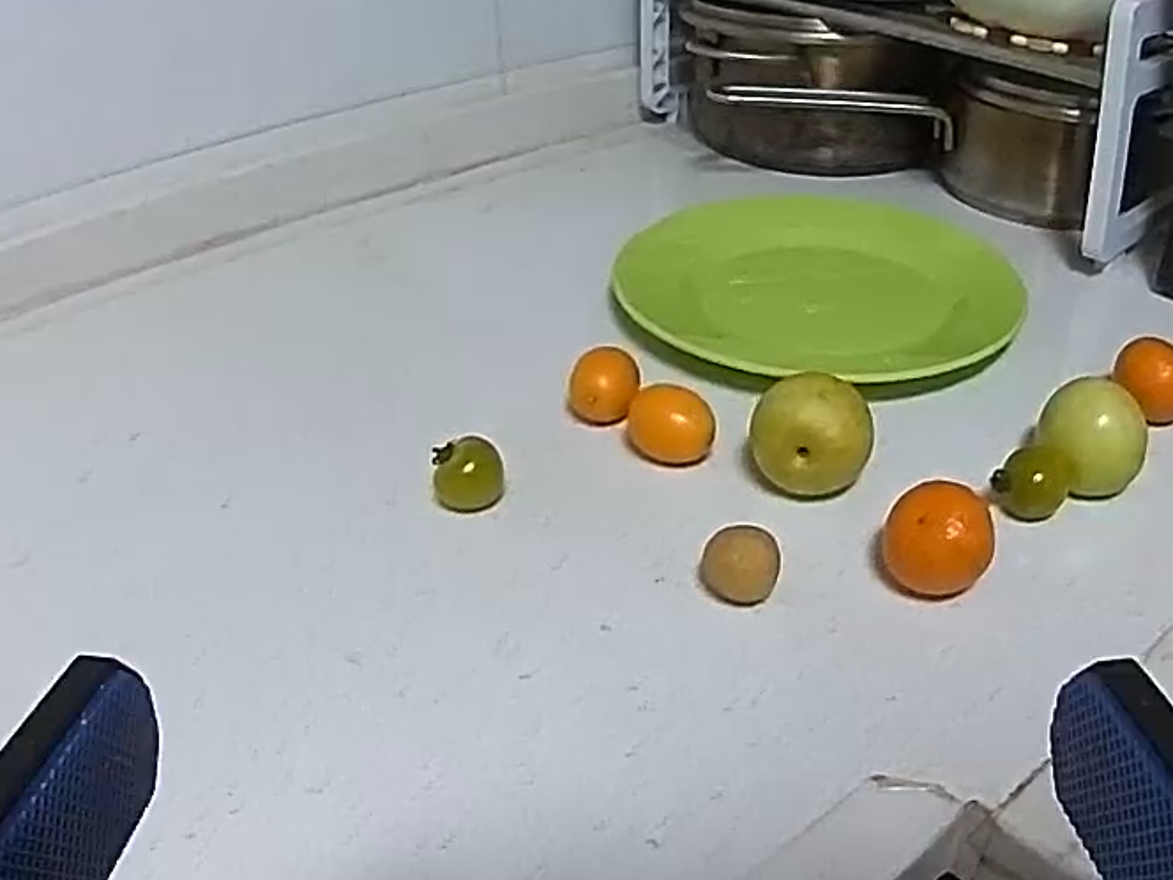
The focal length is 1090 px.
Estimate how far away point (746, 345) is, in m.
0.53
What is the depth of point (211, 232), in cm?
66.5
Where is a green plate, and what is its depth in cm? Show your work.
Location: (769, 285)
Opposite edges: (614, 272), (1026, 304)
Size in pixels = sqrt((1026 - 614)^2 + (304 - 272)^2) = 413 px
Actual size: about 21.9 cm
Distance from the camera = focal length * actual size / size in pixels = 1090 * 21.9 / 413 = 57.8 cm
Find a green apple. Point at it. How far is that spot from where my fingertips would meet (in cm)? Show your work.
Where the fingertips would meet: pixel (602, 639), depth: about 13.1 cm
Green apple: pixel (808, 437), depth: about 41.0 cm
Ahead = object depth - fingertip depth = 41.0 - 13.1 = 27.9 cm
Right of the fingertips: about 7.8 cm
Down from the fingertips: about -0.4 cm
Straight-line distance = sqrt(ahead^2 + right^2 + down^2) = sqrt(27.9^2 + 7.8^2 + (-0.4)^2) = 29.0 cm
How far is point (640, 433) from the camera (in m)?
0.45
